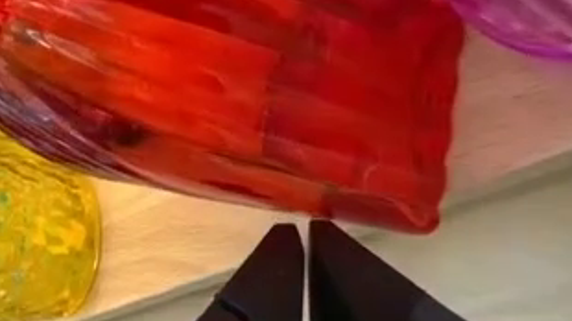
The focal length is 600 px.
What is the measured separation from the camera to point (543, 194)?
15.7 centimetres

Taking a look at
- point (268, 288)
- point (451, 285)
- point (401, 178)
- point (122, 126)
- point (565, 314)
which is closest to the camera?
point (268, 288)

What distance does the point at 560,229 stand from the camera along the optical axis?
6.02 inches

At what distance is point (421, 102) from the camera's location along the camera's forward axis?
0.13 meters

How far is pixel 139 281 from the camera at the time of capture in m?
0.20

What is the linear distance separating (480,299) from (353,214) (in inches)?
2.43

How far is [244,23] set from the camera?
107mm

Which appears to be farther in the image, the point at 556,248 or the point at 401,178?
the point at 556,248

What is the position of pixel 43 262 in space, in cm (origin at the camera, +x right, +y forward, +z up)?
(-8.2, 19.9, -3.5)

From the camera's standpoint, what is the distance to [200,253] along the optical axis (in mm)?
182

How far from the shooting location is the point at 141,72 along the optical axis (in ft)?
0.34

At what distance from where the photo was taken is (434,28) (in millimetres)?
124

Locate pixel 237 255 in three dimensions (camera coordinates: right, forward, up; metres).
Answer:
(-0.014, 0.171, -0.027)

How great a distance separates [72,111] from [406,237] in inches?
4.45

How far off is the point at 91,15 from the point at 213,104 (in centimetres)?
2.6

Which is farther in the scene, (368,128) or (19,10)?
(368,128)

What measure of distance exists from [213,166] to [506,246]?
9.0 centimetres

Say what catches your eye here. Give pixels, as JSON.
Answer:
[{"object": "red ribbed glass vase", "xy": [216, 71]}]
